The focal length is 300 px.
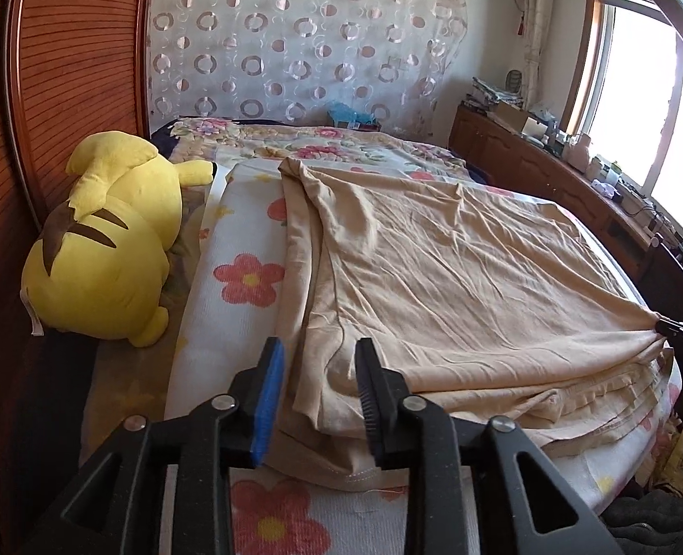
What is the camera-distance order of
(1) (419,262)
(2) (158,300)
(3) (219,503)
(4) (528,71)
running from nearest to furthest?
(3) (219,503) < (1) (419,262) < (2) (158,300) < (4) (528,71)

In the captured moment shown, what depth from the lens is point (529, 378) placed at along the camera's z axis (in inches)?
6.36

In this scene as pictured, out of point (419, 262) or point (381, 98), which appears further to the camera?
point (381, 98)

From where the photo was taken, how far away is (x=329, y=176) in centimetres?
31.9

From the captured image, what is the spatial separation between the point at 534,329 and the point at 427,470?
0.23 metres

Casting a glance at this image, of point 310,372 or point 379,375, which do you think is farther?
point 310,372

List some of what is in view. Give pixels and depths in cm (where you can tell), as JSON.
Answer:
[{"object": "beige garment", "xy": [448, 278], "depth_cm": 24.3}, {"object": "yellow plush toy", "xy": [105, 249], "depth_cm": 29.2}, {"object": "wooden slatted panel", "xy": [61, 69]}, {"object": "window", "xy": [637, 94]}, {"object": "flowered bed cover", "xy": [250, 283], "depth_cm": 20.5}]

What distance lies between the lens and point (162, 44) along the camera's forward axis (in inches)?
46.31

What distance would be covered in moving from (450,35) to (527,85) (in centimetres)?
64.4

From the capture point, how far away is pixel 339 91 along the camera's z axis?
170.8 centimetres

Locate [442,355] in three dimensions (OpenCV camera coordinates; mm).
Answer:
(65, 49, 178)

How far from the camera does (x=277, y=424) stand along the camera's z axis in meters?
0.12

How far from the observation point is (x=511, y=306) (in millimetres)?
236

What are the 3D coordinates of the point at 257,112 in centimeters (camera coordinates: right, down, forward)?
(-53.2, -108.4, 168.7)

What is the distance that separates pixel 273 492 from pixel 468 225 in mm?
324

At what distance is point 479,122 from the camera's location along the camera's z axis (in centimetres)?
170.2

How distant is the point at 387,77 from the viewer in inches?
65.87

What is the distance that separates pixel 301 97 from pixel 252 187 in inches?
69.25
